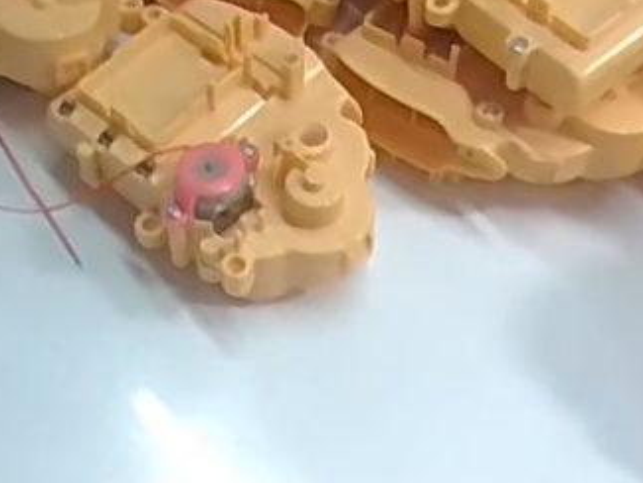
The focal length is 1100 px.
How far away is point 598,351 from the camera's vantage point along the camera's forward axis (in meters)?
0.320

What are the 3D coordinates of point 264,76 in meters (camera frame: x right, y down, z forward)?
(-0.017, -0.049, 0.326)

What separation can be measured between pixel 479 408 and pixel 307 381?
0.049 m

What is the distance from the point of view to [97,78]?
323 mm

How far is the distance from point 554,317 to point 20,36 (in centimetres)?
17.9

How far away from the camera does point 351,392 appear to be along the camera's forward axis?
0.307 meters

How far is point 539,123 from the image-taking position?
0.327m

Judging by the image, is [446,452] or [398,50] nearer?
[446,452]

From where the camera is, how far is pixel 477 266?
0.334 meters

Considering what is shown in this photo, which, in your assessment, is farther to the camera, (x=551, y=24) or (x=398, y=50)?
(x=398, y=50)

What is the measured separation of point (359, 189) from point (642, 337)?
0.095 meters

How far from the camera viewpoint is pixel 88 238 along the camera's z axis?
1.062 ft

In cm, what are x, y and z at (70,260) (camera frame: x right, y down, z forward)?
(-7.4, 0.5, 32.0)

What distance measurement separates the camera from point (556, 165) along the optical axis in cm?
32.2

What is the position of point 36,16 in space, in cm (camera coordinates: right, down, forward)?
(-8.5, -6.7, 32.8)

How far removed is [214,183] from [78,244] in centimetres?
5.4

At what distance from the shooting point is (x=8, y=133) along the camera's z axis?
34.2cm

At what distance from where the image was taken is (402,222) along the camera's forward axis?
340mm

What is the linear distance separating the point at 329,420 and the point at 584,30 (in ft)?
0.416

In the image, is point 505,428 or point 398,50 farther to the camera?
point 398,50

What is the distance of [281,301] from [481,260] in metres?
0.063
